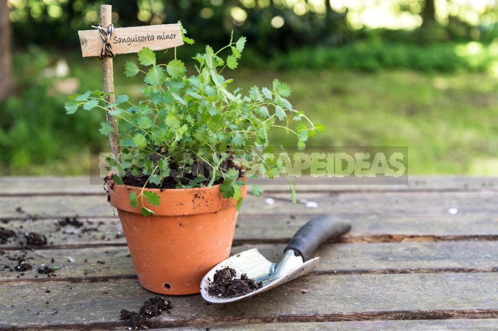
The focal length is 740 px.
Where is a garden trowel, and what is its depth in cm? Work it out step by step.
Position in the image: (287, 262)
Edge pixels: (202, 296), (350, 224)
Size in the image = √((350 - 202)² + (296 - 224)²) = 165 px
Physical size ≈ 18.9 cm
Depth = focal length · physical size / size in the image = 740 · 18.9 / 165 = 84.8 cm
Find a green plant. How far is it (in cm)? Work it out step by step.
Position in the image: (197, 125)
Edge pixels: (67, 111), (324, 127)
Size in the image = √((324 - 67)² + (127 - 111)²) = 257 px
Physical size ≈ 27.7 cm
Depth = focal length · physical size / size in the image = 740 · 27.7 / 257 = 79.8 cm
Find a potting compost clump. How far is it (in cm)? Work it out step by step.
Position in the image: (231, 284)
Edge pixels: (210, 284), (262, 284)
Size in the image = 262 - 210 = 52 px
Physical size ≈ 5.5 cm
Depth = focal length · physical size / size in the image = 740 · 5.5 / 52 = 78.3 cm
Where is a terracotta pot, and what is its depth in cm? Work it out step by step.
Position in the image: (176, 235)
Edge pixels: (124, 234), (233, 236)
Size in the image = √((233 - 124)² + (236 - 234)²) = 109 px
Physical size ≈ 11.8 cm
Depth = focal length · physical size / size in the image = 740 · 11.8 / 109 = 80.1 cm
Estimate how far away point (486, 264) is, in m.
0.881
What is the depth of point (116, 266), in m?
0.875
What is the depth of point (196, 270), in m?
0.815
